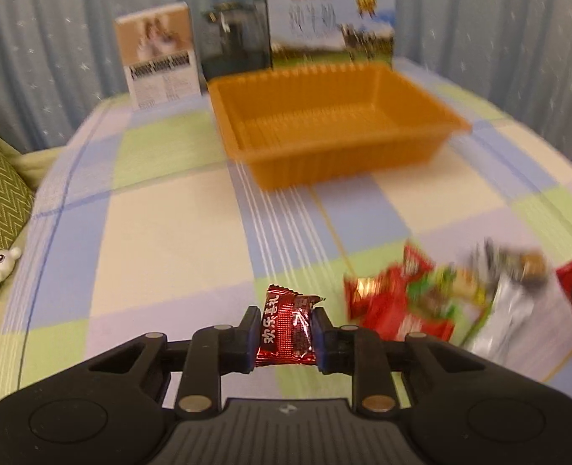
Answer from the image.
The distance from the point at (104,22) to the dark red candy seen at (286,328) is 1.016 m.
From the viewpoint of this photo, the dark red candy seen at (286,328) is 0.137 m away.
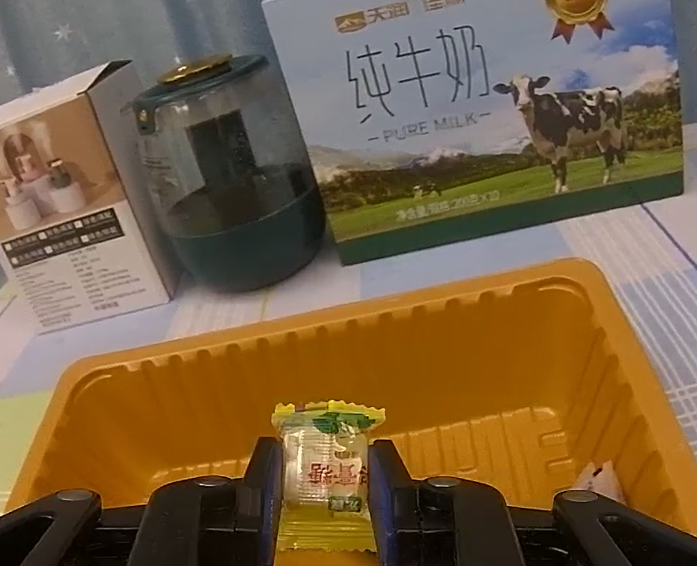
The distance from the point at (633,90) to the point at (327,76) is 0.212 m.
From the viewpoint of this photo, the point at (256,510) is 0.094 m away.
